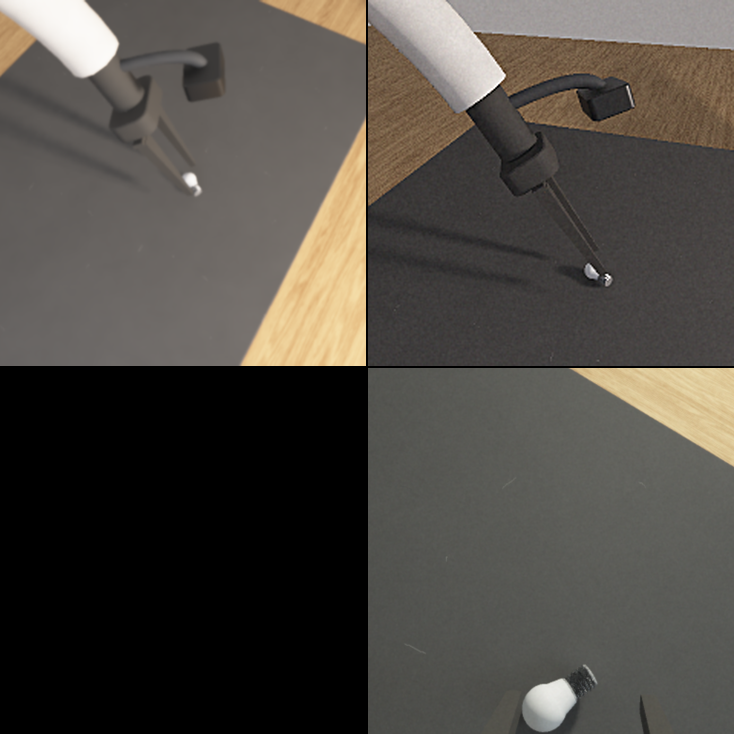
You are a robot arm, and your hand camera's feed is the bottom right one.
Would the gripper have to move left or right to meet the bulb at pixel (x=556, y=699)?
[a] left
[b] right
a
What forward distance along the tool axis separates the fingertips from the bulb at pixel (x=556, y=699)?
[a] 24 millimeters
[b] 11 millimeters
b
